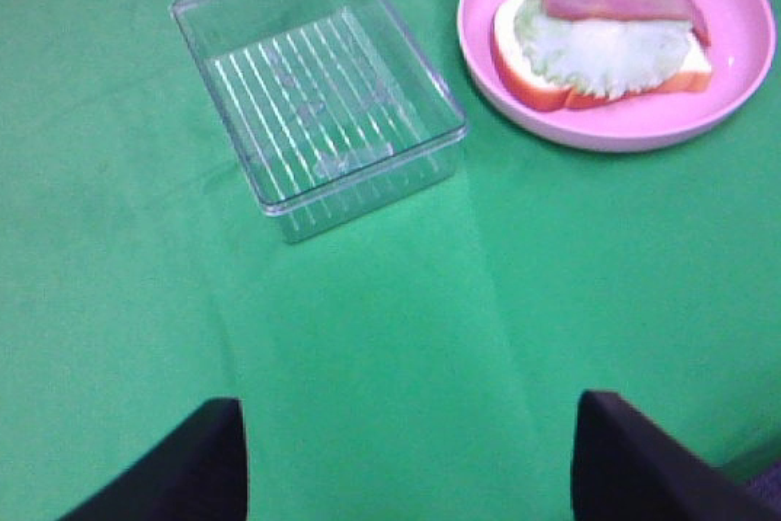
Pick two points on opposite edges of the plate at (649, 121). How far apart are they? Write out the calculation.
Real size ≈ 20.4 cm
Opposite edges: (461, 45), (774, 45)
Size in the image = 774 - 461 = 313 px
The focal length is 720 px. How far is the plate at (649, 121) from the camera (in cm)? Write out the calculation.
Distance from the camera = focal length * real size / size in the image = 720 * 20.4 / 313 = 46.9 cm
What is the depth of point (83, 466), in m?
0.38
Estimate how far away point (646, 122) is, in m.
0.48
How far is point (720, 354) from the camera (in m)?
0.40
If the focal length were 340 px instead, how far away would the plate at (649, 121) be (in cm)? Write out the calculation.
Distance from the camera = focal length * real size / size in the image = 340 * 20.4 / 313 = 22.2 cm
